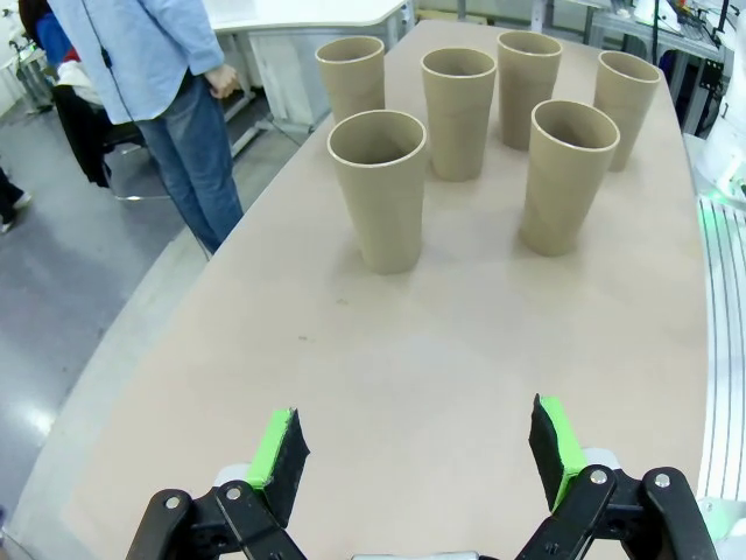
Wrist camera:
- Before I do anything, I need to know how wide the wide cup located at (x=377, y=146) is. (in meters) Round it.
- 0.07 meters
